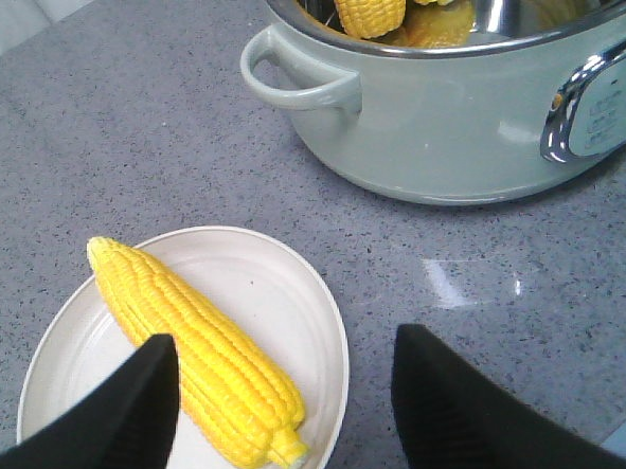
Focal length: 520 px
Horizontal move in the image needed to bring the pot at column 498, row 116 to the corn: left.
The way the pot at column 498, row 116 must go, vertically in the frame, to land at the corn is down.
